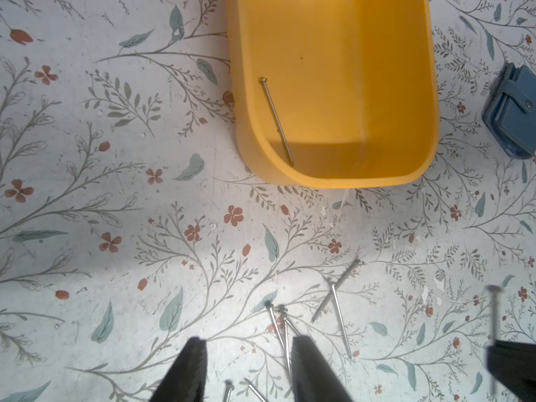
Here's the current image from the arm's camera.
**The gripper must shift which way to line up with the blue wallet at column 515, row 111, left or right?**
That's right.

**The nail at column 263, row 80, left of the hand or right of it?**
The nail at column 263, row 80? right.

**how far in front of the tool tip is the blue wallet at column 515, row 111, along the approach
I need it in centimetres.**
Still 27.2 centimetres.

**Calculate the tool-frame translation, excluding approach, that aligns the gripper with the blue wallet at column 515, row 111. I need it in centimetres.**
Move 35.2 centimetres right and 5.8 centimetres up.

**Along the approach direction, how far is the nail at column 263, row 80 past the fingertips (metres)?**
About 0.172 metres along the axis.

